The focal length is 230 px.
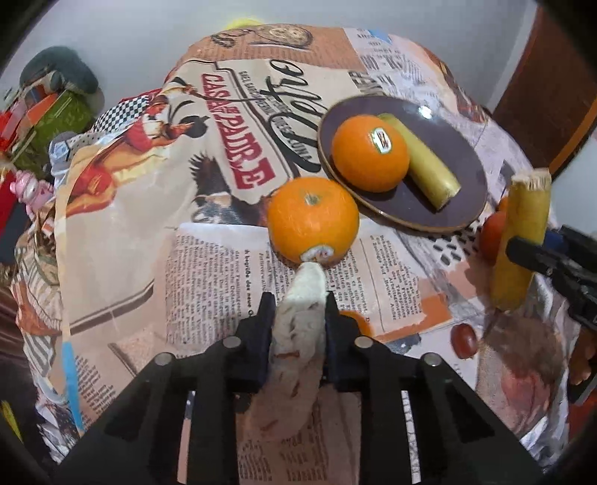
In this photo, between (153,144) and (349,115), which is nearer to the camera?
(153,144)

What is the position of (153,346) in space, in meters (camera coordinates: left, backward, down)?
(0.114, -0.138, 0.082)

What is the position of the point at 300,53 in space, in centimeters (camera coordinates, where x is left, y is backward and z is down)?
(-0.2, -32.8, -35.6)

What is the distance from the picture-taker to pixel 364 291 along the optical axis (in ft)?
0.51

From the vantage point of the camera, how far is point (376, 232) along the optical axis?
176mm

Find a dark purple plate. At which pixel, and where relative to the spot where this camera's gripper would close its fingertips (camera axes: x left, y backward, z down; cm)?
[455, 168], offset (-17.9, -7.8, -11.7)

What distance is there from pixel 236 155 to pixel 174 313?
15.2cm

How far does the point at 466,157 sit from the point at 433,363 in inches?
10.02

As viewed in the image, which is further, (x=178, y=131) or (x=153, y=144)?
(x=178, y=131)

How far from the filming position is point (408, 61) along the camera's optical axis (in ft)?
1.09

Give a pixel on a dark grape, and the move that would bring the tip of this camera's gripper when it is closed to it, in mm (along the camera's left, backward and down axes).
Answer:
[463,340], offset (-119, 9, 37)

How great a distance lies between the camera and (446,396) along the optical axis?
0.05 m

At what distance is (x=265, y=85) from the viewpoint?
0.939 feet

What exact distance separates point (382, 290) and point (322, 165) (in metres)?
0.12

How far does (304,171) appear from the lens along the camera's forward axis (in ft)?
0.65

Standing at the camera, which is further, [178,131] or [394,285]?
[178,131]

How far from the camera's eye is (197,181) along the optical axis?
7.25 inches

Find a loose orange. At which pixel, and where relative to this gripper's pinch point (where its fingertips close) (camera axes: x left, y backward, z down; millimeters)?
(313, 220), offset (-9, -5, -47)

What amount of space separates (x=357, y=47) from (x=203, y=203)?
0.48 meters

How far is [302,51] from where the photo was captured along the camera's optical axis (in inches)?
13.07
